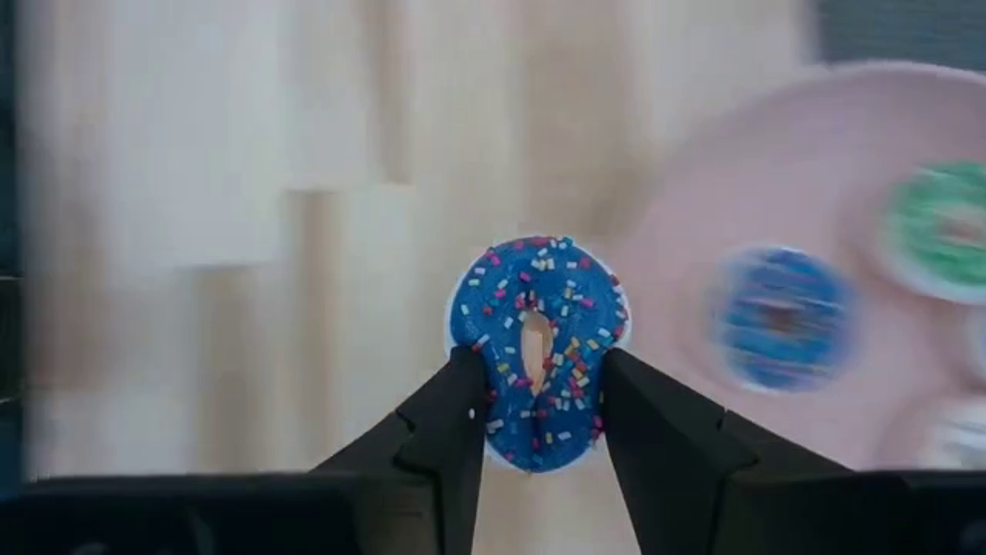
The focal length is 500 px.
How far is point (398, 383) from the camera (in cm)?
18.5
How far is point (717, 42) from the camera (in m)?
0.20
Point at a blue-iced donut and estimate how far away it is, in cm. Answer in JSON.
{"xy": [781, 338], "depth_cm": 16.8}
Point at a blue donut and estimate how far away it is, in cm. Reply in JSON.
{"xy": [535, 275], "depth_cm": 11.1}
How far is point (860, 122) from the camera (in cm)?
17.2
